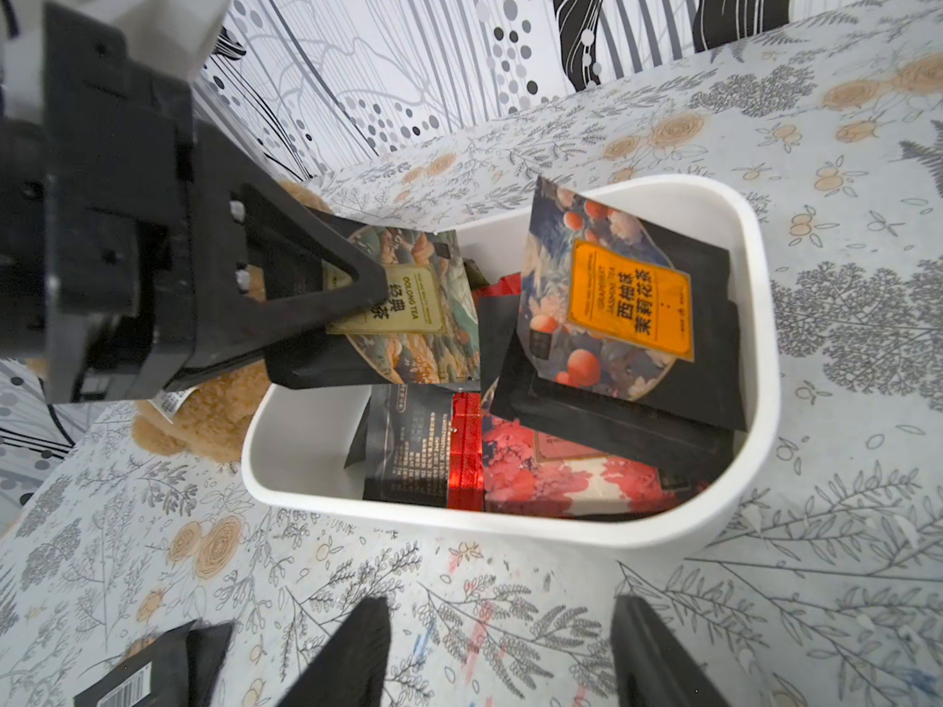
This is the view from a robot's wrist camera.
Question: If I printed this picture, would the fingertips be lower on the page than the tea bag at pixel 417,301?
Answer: Yes.

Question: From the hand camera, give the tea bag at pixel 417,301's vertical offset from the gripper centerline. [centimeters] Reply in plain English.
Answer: I'd say 2.9 cm up.

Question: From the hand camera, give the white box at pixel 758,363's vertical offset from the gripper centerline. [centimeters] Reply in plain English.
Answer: I'd say 3.2 cm up.

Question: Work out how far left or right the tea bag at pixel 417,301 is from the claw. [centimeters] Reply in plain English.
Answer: Something like 3.9 cm left.

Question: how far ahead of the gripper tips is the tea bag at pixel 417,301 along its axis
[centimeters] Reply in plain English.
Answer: 12.2 cm in the pointing direction.

